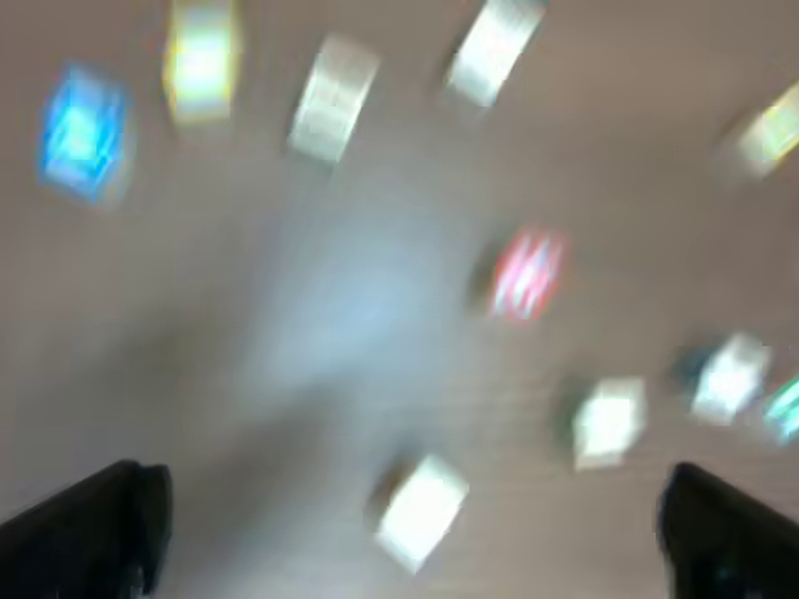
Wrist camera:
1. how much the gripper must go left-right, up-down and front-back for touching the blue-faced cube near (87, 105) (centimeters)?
13.8 centimeters to the left, 4.5 centimeters up and 18.6 centimeters forward
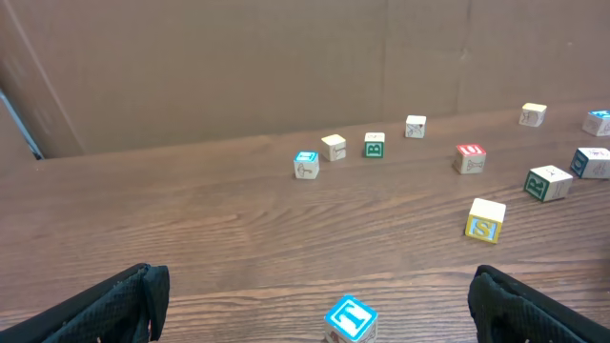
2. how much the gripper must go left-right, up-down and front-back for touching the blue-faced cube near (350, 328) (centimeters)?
3.3 centimeters to the right, 12.7 centimeters down and 8.0 centimeters forward
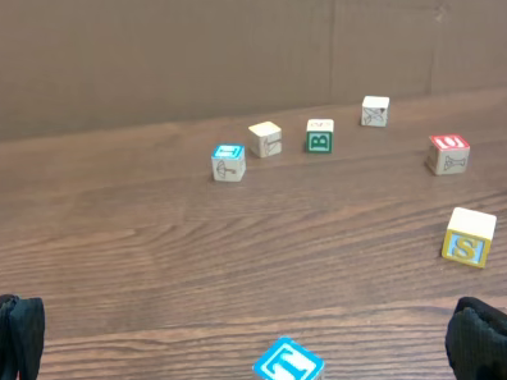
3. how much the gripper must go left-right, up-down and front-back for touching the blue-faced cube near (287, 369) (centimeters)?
3.3 centimeters to the right, 12.6 centimeters down and 8.7 centimeters forward
